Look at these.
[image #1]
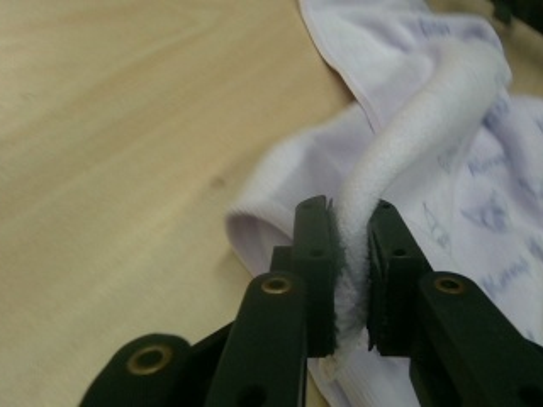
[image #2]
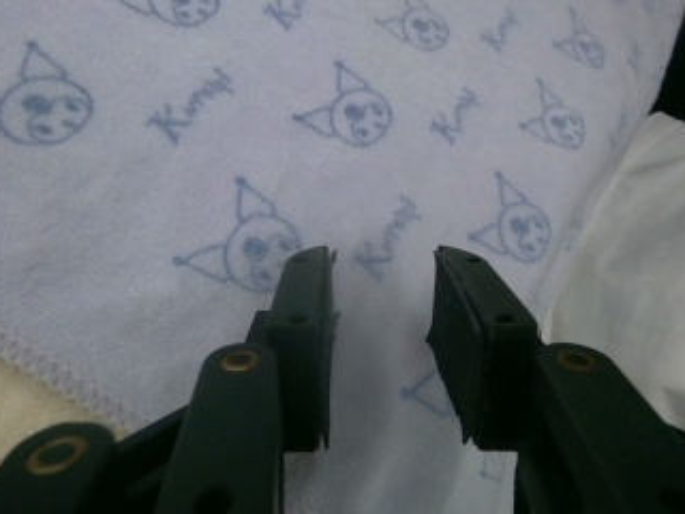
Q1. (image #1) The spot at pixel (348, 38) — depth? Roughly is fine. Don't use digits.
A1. nine inches

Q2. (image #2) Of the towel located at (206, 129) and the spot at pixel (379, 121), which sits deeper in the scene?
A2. the spot at pixel (379, 121)

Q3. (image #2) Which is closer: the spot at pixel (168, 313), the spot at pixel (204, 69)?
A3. the spot at pixel (168, 313)

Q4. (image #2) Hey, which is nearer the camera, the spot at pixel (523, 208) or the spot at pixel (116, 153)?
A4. the spot at pixel (116, 153)

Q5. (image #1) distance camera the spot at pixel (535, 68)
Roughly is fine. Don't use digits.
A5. thirteen inches

